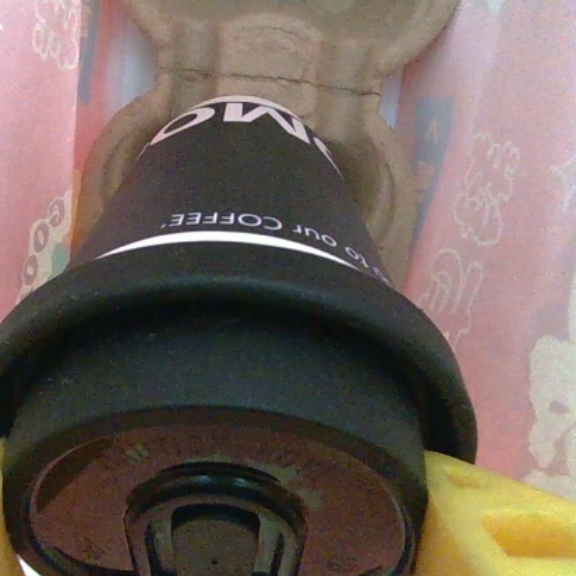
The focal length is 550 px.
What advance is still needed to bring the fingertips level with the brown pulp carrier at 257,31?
approx. 12.6 cm

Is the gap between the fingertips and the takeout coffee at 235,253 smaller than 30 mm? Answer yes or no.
no

